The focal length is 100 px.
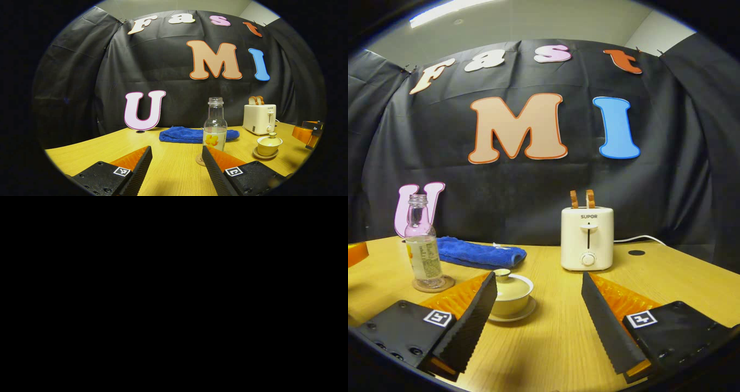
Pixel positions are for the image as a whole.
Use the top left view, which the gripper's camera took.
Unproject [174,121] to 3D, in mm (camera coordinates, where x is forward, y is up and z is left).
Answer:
(698, -189, -2)

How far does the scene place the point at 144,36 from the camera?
0.72 m

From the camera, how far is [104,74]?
66.7 cm

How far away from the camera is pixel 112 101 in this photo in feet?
2.18

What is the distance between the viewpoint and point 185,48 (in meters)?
0.65

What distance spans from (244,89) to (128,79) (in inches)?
35.63

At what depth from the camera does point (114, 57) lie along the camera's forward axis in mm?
705

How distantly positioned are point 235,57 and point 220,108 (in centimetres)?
62.8

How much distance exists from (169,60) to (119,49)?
20.91 inches

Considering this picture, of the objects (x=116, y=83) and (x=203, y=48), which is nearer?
(x=203, y=48)

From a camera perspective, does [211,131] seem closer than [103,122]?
Yes

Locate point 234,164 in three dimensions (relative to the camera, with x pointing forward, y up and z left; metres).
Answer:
(0.071, -0.082, -0.066)

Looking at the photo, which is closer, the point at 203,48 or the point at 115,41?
the point at 203,48

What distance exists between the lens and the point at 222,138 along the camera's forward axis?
20.5cm

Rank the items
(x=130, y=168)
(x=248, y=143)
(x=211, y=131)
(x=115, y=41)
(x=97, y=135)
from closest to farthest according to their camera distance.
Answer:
(x=130, y=168)
(x=211, y=131)
(x=248, y=143)
(x=97, y=135)
(x=115, y=41)

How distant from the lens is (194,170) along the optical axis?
7.23 inches

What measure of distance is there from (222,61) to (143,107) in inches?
27.20

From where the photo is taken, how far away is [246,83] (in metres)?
0.60

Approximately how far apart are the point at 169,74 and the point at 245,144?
0.66 meters

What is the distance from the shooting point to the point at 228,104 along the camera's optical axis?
0.63 metres

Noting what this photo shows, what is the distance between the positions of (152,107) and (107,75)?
1.624 ft

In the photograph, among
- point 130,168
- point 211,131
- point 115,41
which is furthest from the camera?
point 115,41

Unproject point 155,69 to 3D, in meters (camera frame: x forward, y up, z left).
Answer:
(0.713, 0.237, 0.142)
